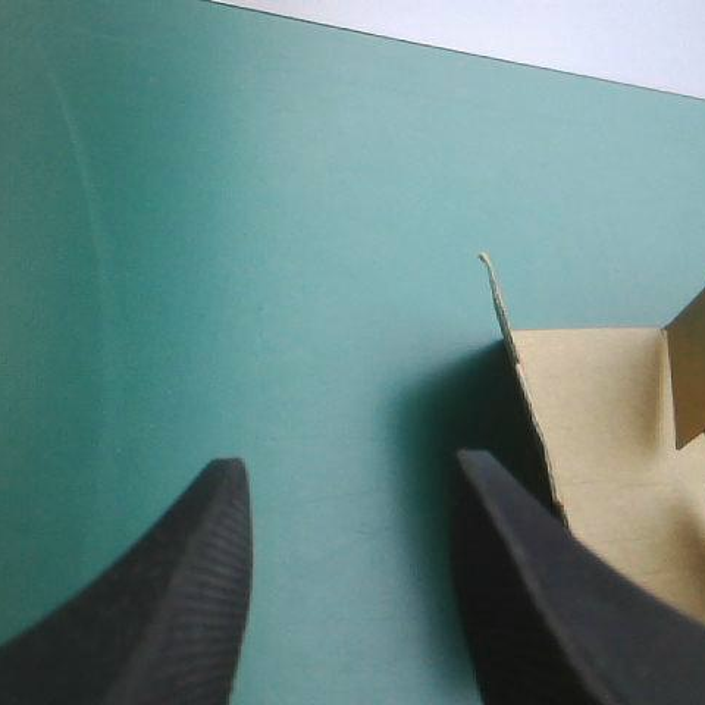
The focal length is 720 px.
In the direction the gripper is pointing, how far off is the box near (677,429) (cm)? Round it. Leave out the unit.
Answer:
22
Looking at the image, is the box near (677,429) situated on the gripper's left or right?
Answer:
right
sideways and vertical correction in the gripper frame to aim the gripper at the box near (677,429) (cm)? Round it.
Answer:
right by 17; down by 11
